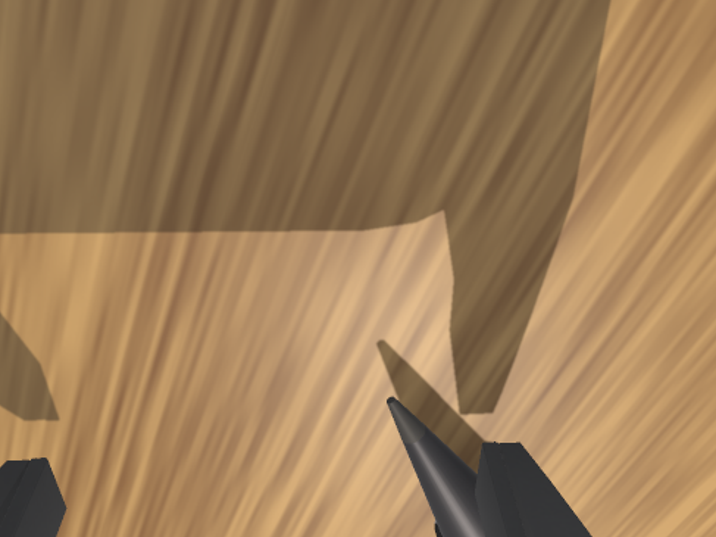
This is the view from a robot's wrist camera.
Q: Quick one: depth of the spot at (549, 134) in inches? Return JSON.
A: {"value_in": 3.3}
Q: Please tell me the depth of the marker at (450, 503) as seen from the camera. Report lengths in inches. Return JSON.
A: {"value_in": 4.0}
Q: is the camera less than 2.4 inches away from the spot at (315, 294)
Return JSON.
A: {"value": false}
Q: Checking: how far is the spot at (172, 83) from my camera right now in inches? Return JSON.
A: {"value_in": 3.1}
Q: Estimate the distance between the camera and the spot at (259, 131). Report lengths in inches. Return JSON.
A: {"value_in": 3.3}
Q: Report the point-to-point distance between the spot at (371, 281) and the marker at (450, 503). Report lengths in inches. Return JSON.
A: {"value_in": 1.5}
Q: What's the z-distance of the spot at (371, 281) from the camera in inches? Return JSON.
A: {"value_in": 3.7}
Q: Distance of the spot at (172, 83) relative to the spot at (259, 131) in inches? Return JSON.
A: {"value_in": 0.5}
